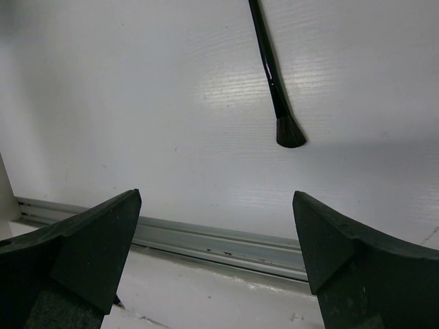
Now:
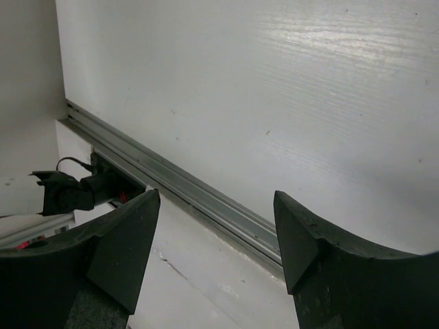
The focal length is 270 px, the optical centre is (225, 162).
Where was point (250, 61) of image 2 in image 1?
[145, 99]
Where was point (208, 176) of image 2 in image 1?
[150, 210]
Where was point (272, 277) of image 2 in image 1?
[230, 279]
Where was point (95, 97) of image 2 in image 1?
[40, 183]
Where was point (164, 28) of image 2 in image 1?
[78, 100]
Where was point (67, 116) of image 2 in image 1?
[20, 214]
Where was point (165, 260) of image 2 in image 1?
[143, 318]
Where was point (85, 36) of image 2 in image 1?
[19, 133]
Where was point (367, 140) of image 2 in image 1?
[242, 123]
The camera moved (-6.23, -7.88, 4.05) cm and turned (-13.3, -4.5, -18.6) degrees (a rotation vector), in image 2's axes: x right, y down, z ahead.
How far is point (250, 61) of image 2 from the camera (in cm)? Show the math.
In image 1: (145, 99)
Lens distortion: small
Without the rotation = (145, 99) rotated by (13.3, 4.5, 18.6) degrees = (197, 9)
Parallax in x = 197 - 250 = -53 px
Pixels from centre = 197 - 225 = -28 px
Depth = (focal length * move right - pixels from centre * move ahead) / parallax = (270 * (-6.23) - (-28) * 4.05) / (-53) = (-1682.1 - (-113.4)) / (-53) = -1568.7 / (-53) = 29.6 cm
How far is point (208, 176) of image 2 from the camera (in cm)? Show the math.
In image 1: (150, 210)
Lens distortion: small
Without the rotation = (150, 210) rotated by (13.3, 4.5, 18.6) degrees = (171, 125)
Parallax in y = 125 - 176 = -51 px
Pixels from centre = 125 - 162 = -37 px
Depth = (focal length * move down - pixels from centre * move ahead) / parallax = (270 * (-7.88) - (-37) * 4.05) / (-51) = (-2127.6 - (-149.85)) / (-51) = -1977.75 / (-51) = 38.8 cm
